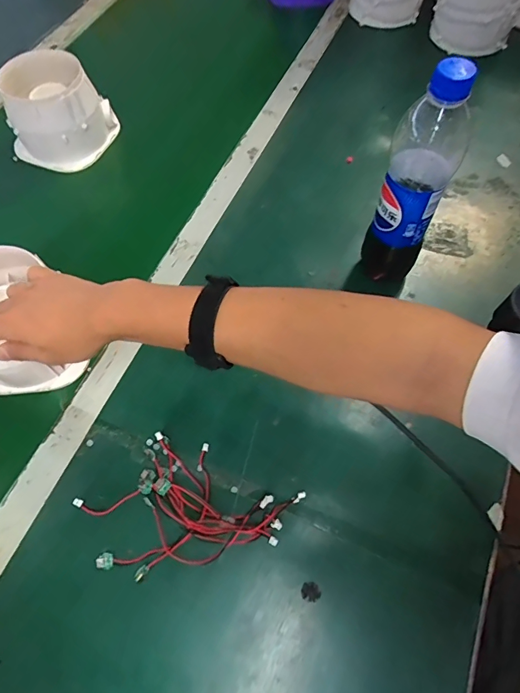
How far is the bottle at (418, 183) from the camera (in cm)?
43.6
